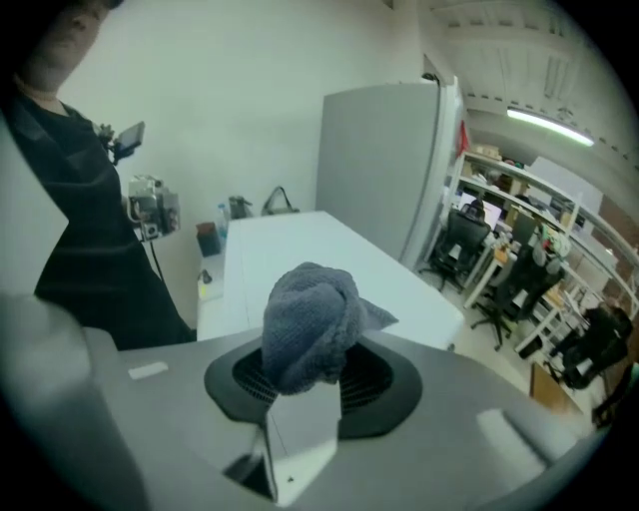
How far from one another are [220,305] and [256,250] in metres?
0.314

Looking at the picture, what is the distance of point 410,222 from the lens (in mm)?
477

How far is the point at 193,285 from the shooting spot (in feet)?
2.457

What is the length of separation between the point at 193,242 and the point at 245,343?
2.792 feet

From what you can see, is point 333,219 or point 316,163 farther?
point 316,163

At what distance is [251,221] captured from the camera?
39.3 cm

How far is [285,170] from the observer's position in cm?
72.9

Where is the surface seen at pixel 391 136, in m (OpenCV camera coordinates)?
(0.253, -0.402, 0.418)

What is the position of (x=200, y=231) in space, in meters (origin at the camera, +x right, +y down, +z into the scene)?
(-0.562, -0.099, 0.606)

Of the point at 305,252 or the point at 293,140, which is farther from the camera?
the point at 293,140

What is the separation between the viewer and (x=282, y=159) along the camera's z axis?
692 mm

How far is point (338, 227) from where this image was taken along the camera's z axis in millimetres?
397

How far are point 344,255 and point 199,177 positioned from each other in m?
0.731

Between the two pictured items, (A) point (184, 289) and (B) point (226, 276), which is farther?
(A) point (184, 289)

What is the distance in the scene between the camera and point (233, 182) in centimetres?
63.3

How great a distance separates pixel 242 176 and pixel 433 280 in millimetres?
2303

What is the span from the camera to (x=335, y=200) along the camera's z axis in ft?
2.331

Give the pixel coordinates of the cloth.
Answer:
[311,323]
